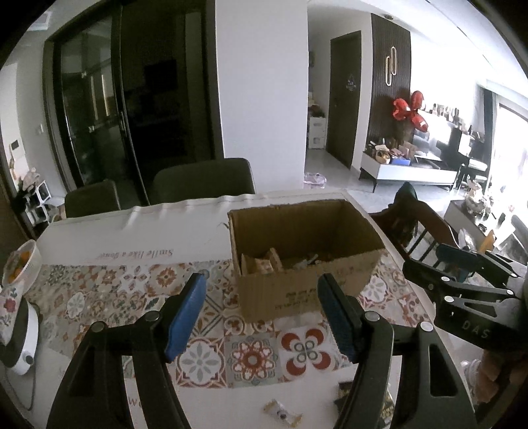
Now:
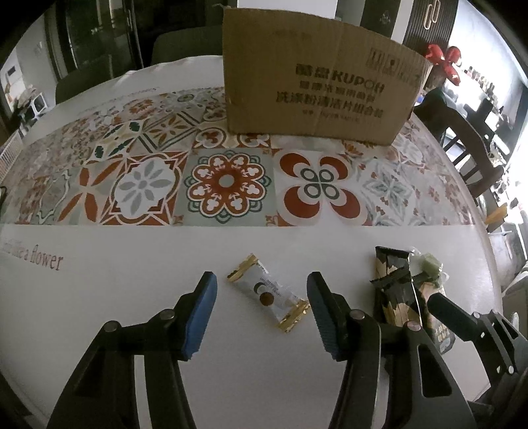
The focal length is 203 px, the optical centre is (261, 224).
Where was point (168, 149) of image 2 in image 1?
[207, 335]
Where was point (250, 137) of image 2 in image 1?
[260, 324]
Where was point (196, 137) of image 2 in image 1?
[224, 325]
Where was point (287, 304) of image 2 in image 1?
[293, 417]
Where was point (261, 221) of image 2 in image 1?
[275, 381]
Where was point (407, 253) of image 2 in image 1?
hidden
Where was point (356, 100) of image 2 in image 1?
hidden
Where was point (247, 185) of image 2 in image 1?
[264, 362]
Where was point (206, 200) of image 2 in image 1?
[244, 372]
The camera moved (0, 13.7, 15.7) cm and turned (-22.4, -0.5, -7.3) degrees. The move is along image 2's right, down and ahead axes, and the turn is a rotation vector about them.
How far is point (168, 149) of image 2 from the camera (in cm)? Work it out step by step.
Same point in image 1: (207, 335)
Lens distortion: too large to triangulate
Depth: about 20.8 cm
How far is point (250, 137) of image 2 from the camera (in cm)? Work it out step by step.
Same point in image 1: (260, 324)
Lens distortion: too large to triangulate
Depth: about 22.0 cm
